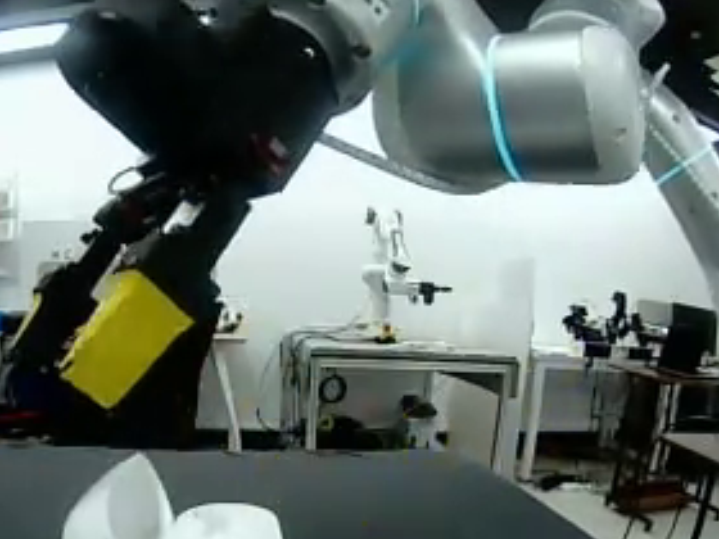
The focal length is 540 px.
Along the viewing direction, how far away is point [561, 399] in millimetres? About 3398 millimetres
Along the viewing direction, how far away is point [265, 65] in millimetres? About 220 millimetres
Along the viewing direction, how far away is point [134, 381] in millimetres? About 147 millimetres
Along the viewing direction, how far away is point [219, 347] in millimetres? About 2651 millimetres
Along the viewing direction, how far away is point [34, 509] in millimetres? About 391 millimetres
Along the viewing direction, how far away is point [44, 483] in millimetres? About 455 millimetres
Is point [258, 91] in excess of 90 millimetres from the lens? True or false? True
